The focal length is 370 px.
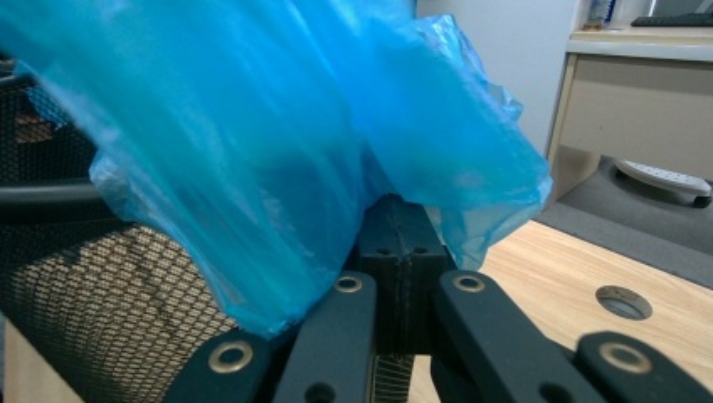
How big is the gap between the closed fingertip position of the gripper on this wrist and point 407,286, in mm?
34

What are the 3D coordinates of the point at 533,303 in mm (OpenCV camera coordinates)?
(190, 109, 387)

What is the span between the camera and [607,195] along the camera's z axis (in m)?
1.69

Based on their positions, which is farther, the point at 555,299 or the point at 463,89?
the point at 555,299

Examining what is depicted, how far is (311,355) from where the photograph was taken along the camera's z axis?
53mm

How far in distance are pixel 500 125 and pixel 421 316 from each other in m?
0.06

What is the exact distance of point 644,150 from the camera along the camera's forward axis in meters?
1.25

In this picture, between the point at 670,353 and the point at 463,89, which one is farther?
the point at 670,353

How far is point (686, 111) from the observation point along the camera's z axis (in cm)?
112.1

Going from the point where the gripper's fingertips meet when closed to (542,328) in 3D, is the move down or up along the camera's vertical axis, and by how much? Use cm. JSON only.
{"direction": "down", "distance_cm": 11.9}

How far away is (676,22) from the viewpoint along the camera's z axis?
1245 millimetres

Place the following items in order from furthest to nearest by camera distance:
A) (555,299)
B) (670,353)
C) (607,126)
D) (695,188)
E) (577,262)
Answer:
(695,188) > (607,126) > (577,262) > (555,299) > (670,353)

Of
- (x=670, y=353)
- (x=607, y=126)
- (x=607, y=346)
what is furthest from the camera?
(x=607, y=126)

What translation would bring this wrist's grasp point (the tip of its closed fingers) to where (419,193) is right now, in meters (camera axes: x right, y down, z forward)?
(0.011, -0.009, 0.004)

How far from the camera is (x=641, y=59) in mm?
1159

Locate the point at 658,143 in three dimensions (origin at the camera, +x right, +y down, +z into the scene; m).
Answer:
(1.010, -0.193, 1.210)

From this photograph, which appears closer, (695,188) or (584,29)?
(584,29)

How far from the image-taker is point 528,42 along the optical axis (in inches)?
54.46

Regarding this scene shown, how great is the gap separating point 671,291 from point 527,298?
157 millimetres

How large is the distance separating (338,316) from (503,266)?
0.43m

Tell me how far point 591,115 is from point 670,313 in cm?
119.6

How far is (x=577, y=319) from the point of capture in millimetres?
365

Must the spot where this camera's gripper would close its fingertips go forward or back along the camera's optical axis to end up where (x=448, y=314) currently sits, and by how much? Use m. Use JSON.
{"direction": "back", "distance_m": 0.046}

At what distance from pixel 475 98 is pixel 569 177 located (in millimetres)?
1843

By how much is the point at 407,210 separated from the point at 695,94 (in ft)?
4.74

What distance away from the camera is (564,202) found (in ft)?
5.49

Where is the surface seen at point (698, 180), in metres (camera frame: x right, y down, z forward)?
(1.444, -0.088, 1.529)
